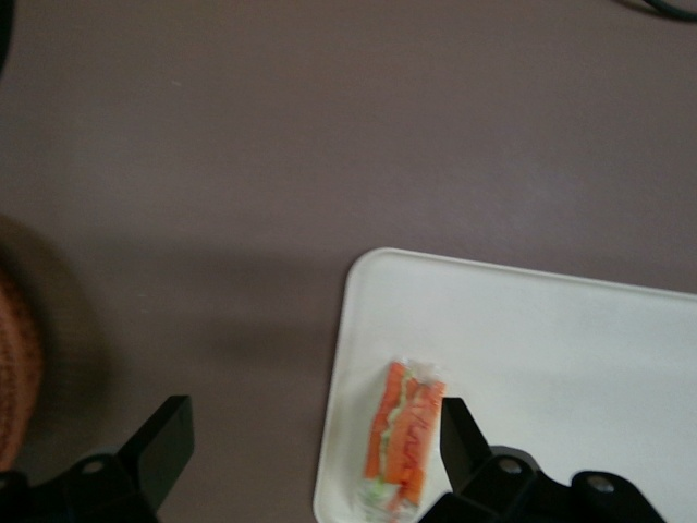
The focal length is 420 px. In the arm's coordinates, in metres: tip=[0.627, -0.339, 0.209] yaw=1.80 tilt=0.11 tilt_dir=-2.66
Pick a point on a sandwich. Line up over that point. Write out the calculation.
Sandwich: pixel (403, 435)
Where the gripper would land: (342, 313)
Gap right in the image ≈ 0.045 m
Gap up in the image ≈ -0.078 m
Image right, in the arm's axes = (cos(yaw), sin(yaw)) = (cos(1.80), sin(1.80)) = (-0.227, 0.974)
Image up, in the arm's axes = (-sin(yaw), cos(yaw)) = (-0.974, -0.227)
Move = gap right × image right + gap up × image up = 0.045 × (-0.227, 0.974) + (-0.078) × (-0.974, -0.227) = (0.066, 0.062) m
Goal = tip + move = (0.627, -0.339) + (0.066, 0.062) = (0.693, -0.277) m
Length of the move = √(0.066² + 0.062²) = 0.091 m
Already lined up (within 0.02 m)? 0.091 ≥ 0.02, so no
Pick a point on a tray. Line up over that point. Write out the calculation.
Tray: pixel (567, 360)
Where the gripper would land: (342, 313)
Gap right in the image ≈ 0.196 m
Gap up in the image ≈ -0.043 m
Image right, in the arm's axes = (cos(yaw), sin(yaw)) = (cos(1.80), sin(1.80)) = (-0.227, 0.974)
Image up, in the arm's axes = (-sin(yaw), cos(yaw)) = (-0.974, -0.227)
Move = gap right × image right + gap up × image up = 0.196 × (-0.227, 0.974) + (-0.043) × (-0.974, -0.227) = (-0.003, 0.201) m
Goal = tip + move = (0.627, -0.339) + (-0.003, 0.201) = (0.624, -0.138) m
Length of the move = √((-0.003)² + 0.201²) = 0.201 m
Already lined up (within 0.02 m)? 0.201 ≥ 0.02, so no
